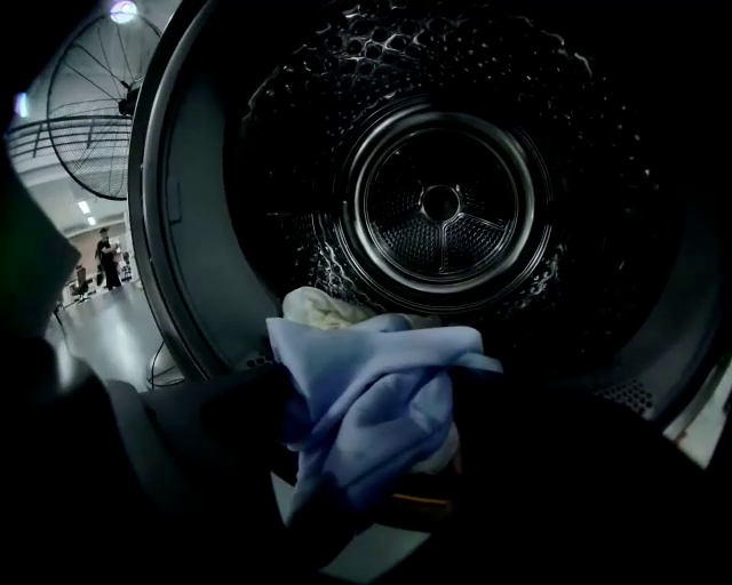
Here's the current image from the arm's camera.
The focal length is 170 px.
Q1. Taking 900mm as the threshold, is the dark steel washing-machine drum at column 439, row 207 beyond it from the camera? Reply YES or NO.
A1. NO.

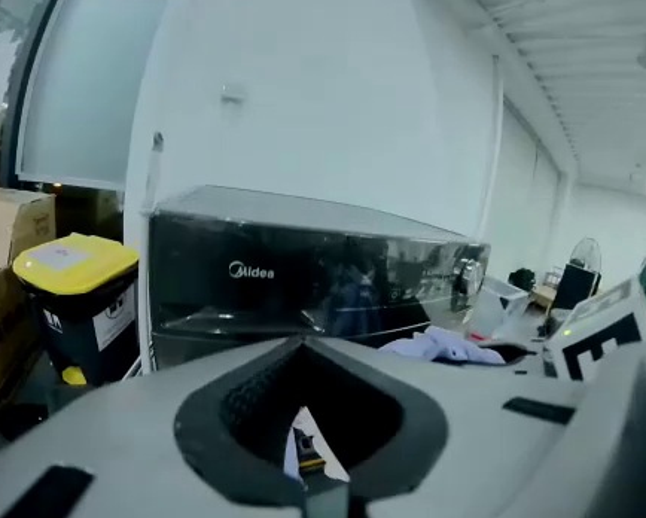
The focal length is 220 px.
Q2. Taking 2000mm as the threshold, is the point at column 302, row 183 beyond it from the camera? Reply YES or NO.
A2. NO.

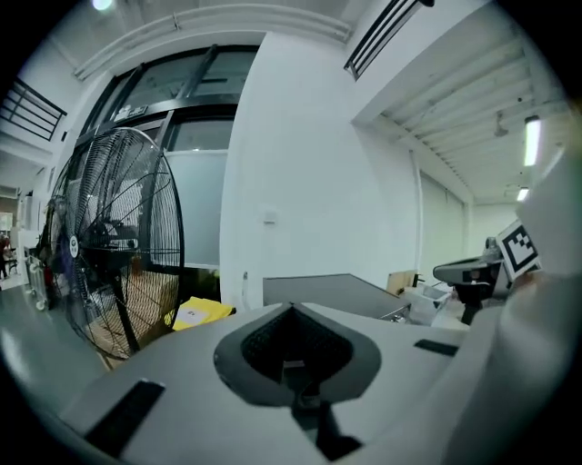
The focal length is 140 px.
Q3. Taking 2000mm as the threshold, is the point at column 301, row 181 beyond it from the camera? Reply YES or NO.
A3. NO.

